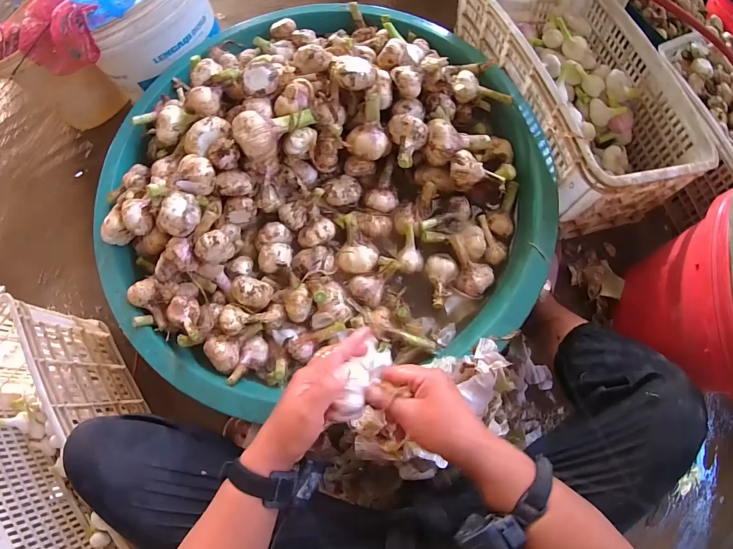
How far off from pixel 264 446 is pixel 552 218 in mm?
491

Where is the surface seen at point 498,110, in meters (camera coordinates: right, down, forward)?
(0.251, -0.295, 0.645)

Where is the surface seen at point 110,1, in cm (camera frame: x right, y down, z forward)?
(-37.4, -44.6, 40.7)

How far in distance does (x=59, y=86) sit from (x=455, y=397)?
3.562 ft

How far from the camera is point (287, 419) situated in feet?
0.973

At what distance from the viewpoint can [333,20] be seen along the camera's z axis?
0.652 meters

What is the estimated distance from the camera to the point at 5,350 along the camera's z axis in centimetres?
50.7

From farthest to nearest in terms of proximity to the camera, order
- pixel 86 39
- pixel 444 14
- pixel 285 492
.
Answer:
pixel 444 14 > pixel 86 39 > pixel 285 492

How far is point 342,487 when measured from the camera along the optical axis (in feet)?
1.779

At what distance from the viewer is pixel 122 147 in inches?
22.68

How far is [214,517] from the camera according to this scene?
0.279m

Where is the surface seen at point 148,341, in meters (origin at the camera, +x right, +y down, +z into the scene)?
(-0.306, 0.097, 0.492)

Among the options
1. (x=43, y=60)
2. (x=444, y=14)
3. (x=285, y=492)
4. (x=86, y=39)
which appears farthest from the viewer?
(x=444, y=14)

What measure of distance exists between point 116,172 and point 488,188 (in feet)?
2.041

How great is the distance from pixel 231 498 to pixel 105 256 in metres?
0.446

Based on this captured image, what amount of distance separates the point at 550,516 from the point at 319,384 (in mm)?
238

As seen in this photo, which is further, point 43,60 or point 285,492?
point 43,60

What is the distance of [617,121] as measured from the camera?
27.39 inches

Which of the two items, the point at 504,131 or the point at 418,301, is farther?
the point at 504,131

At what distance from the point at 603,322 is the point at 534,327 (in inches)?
8.84

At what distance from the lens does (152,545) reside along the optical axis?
32.7 cm

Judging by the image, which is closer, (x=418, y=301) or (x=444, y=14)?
(x=418, y=301)

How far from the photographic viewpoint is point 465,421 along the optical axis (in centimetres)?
31.6
